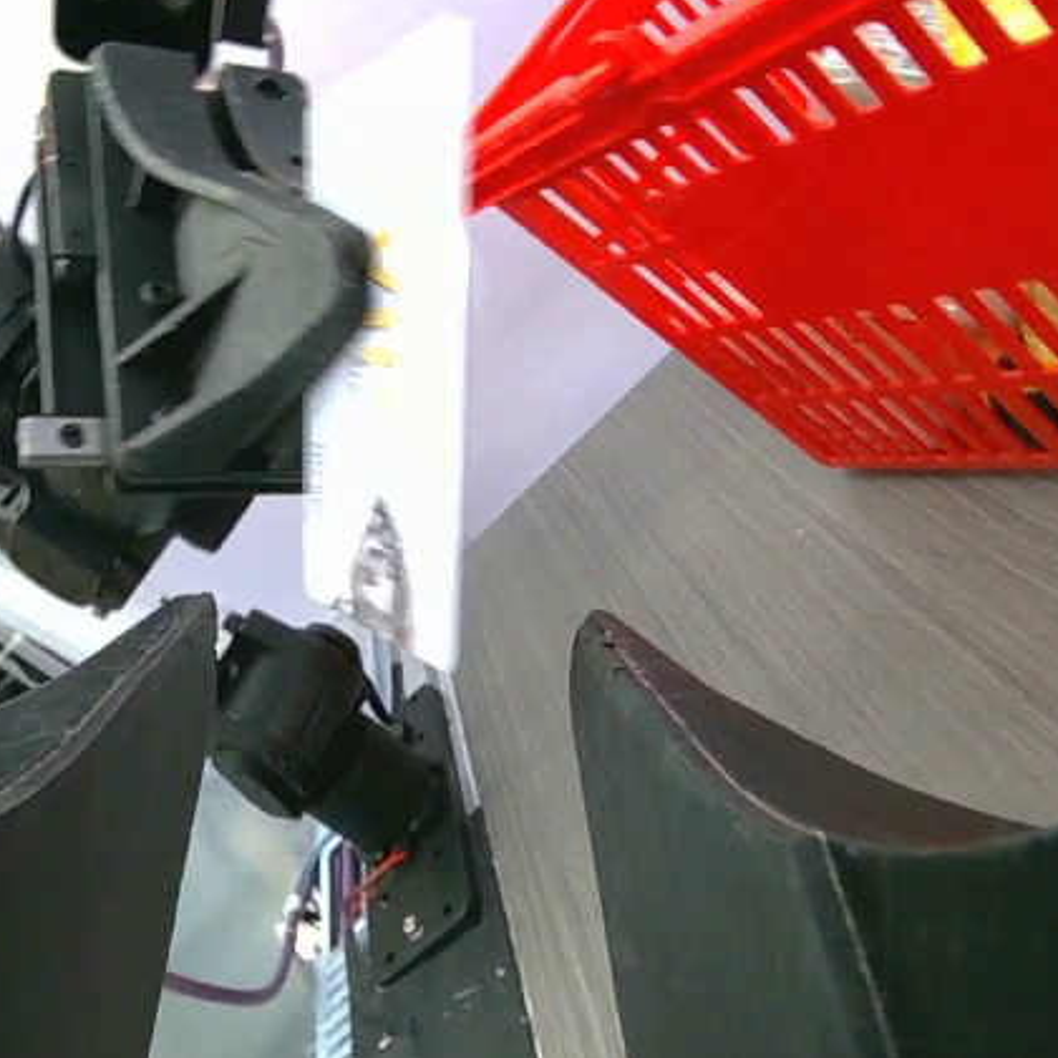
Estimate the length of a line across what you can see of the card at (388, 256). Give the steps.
Real span ≈ 8.4 cm
Edge pixels: (383, 635), (392, 45)
Span in the image = √((392 - 383)² + (635 - 45)²) = 590 px
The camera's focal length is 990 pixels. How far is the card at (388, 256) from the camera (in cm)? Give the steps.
Distance = focal length × real span / span in the image = 990 × 8.4 / 590 = 14.1 cm
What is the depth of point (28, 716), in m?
0.097
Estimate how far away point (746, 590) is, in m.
0.471
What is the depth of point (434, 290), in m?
0.131
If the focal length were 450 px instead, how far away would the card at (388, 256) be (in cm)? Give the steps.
Distance = focal length × real span / span in the image = 450 × 8.4 / 590 = 6.4 cm
